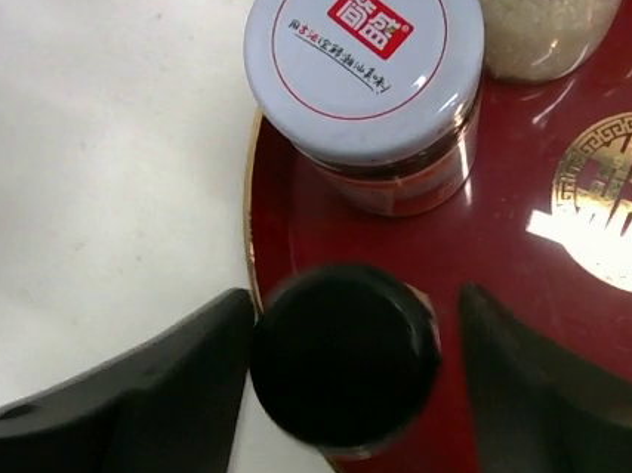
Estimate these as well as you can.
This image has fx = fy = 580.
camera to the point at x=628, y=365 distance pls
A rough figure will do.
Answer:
Its depth is about 203 mm.
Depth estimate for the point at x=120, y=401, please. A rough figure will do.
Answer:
I'd estimate 80 mm.
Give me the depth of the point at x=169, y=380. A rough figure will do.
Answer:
Estimated at 91 mm.
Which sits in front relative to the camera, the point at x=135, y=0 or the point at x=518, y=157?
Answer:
The point at x=518, y=157 is closer to the camera.
